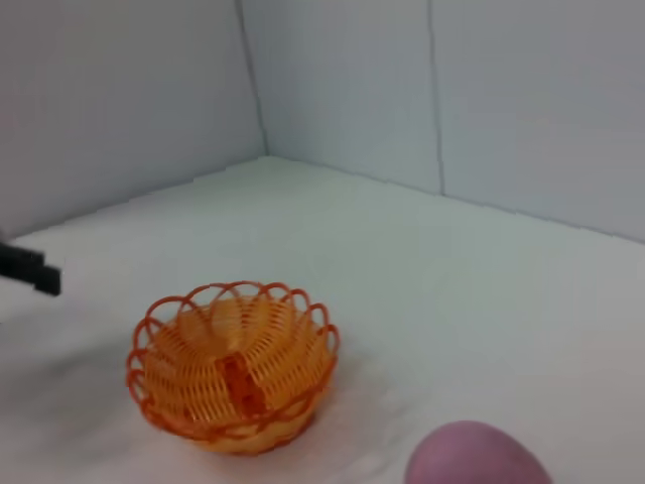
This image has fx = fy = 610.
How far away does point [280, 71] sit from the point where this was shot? 87 centimeters
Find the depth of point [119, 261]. 67 centimeters
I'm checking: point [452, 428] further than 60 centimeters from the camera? no
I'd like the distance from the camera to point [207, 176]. 93 centimeters
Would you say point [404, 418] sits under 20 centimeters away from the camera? no
